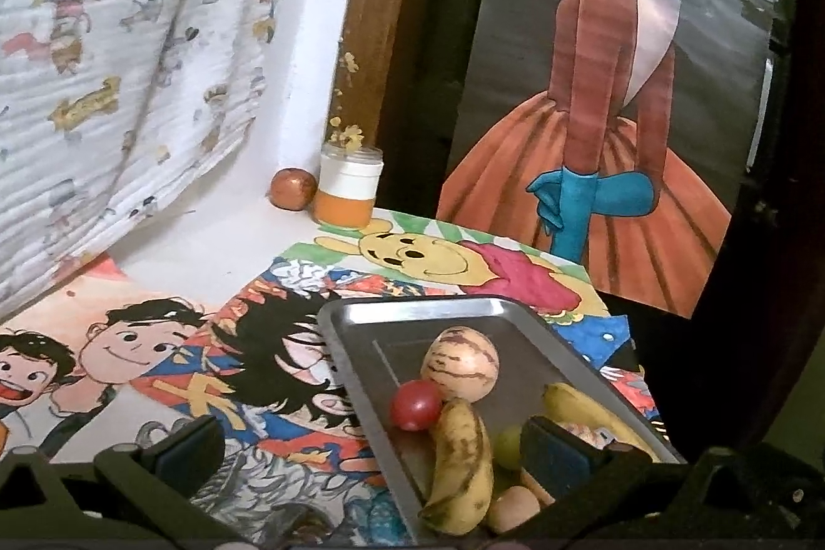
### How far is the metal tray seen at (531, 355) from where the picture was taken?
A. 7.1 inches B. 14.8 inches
B. 14.8 inches

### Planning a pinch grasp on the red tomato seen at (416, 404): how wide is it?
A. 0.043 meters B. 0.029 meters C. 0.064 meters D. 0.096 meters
B. 0.029 meters

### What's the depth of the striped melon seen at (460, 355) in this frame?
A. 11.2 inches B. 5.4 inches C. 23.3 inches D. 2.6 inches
A. 11.2 inches

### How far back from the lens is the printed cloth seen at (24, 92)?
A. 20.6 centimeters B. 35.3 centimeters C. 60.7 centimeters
A. 20.6 centimeters

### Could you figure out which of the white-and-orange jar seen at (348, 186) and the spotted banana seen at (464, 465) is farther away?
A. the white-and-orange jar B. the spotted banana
A. the white-and-orange jar

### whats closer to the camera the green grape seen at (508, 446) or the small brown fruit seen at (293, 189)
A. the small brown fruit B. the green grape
B. the green grape

